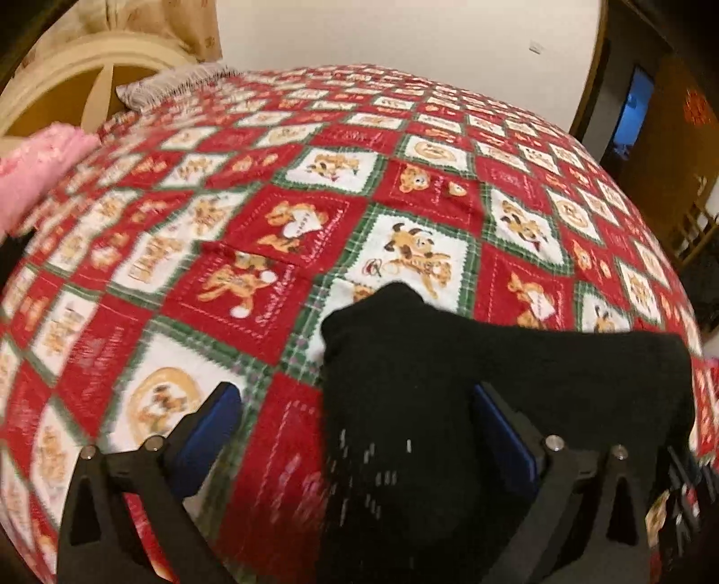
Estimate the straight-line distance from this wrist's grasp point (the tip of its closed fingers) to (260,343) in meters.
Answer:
0.05

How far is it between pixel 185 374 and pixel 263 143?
302mm

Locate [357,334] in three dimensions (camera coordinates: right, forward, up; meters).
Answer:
(0.003, 0.119, -0.012)

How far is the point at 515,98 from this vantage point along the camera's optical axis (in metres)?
1.22

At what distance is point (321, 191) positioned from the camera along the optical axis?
0.722 ft

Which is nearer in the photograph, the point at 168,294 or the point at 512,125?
the point at 168,294

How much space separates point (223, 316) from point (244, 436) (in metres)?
0.07

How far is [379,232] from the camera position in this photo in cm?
19.5

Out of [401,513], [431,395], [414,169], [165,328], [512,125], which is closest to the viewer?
[401,513]

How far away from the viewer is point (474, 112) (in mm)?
479

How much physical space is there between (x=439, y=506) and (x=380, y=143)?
33.5 centimetres

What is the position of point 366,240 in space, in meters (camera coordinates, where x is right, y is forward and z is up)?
(0.010, 0.190, 0.046)

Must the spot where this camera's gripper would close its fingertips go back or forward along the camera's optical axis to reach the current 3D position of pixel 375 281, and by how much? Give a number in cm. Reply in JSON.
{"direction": "forward", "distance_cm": 4.0}

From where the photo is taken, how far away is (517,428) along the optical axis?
0.242 ft

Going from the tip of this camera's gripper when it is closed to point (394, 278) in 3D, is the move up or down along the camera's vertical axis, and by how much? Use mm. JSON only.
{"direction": "up", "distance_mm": 52}

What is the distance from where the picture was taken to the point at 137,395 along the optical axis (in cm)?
11.7

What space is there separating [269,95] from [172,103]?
45.2cm

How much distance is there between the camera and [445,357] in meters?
0.11

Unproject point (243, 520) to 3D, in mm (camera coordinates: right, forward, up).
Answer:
(-49, 88, -96)

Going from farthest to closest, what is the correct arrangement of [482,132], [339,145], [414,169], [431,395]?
1. [482,132]
2. [339,145]
3. [414,169]
4. [431,395]

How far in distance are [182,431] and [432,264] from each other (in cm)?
17.1

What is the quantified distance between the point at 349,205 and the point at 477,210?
114 mm

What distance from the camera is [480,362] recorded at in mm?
113

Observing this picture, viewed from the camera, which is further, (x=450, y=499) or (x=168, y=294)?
(x=168, y=294)

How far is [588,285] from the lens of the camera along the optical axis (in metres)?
0.18

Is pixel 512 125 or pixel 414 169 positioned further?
pixel 512 125

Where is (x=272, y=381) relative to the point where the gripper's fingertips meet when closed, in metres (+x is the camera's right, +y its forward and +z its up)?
(-0.039, 0.000, -0.003)
